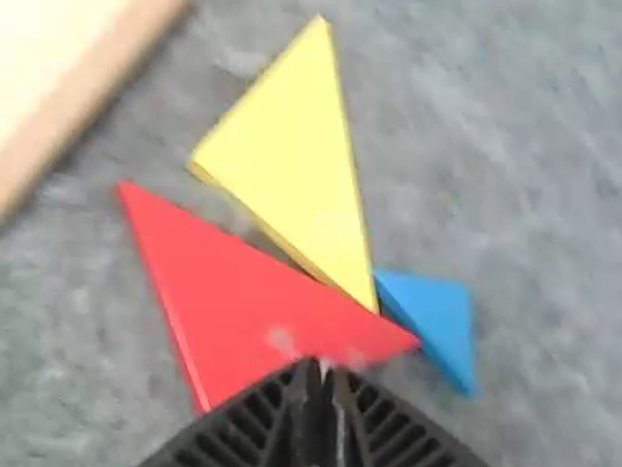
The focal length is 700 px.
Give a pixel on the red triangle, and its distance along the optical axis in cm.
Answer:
(241, 298), 19.1 cm

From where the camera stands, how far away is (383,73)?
240 mm

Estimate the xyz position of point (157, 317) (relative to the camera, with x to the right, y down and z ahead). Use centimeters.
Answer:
(-4.1, 2.2, 19.1)

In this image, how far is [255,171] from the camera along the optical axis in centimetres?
20.6

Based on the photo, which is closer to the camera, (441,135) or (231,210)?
(231,210)

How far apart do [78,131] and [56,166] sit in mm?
12

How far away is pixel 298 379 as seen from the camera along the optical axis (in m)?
0.117

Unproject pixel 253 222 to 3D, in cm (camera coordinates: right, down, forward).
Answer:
(-1.7, -0.3, 20.8)

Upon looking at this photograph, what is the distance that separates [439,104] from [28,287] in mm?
143

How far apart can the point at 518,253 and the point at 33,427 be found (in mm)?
157

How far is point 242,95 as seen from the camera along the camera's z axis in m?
0.219

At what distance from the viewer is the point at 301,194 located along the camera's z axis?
0.684 ft

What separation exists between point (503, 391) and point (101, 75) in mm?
152

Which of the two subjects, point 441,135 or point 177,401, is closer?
point 177,401

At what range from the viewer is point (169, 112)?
21.0 centimetres

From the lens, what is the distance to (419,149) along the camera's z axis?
236 millimetres

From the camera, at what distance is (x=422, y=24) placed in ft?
0.830

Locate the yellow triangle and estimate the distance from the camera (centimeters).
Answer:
[293, 160], 21.1 centimeters

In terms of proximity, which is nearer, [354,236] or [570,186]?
[354,236]
